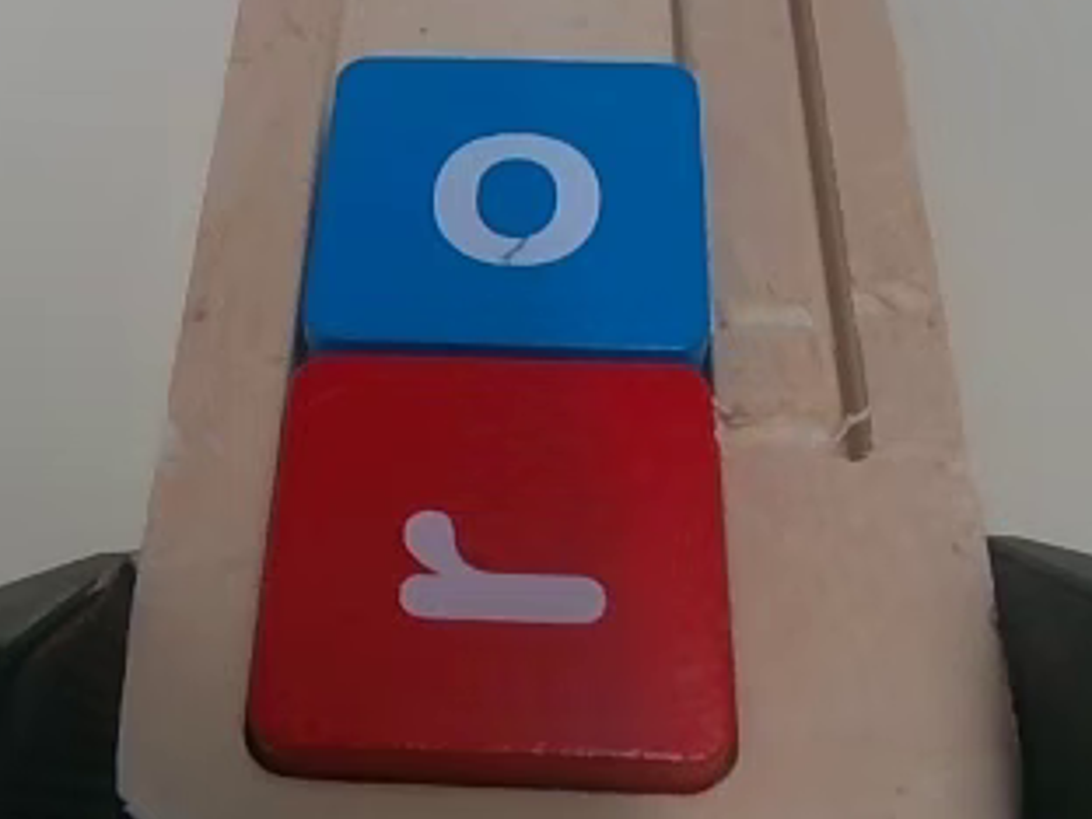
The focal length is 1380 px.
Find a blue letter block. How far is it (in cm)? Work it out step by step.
Pixel: (505, 201)
Edge pixels: (320, 200), (702, 214)
Apparent size = √((702 - 320)² + (214 - 200)²) = 382 px
Real size ≈ 3.1 cm
Distance from the camera = focal length · real size / apparent size = 1380 · 3.1 / 382 = 11.2 cm
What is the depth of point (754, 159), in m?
0.12
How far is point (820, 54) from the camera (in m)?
0.13
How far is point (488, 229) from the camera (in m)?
0.11
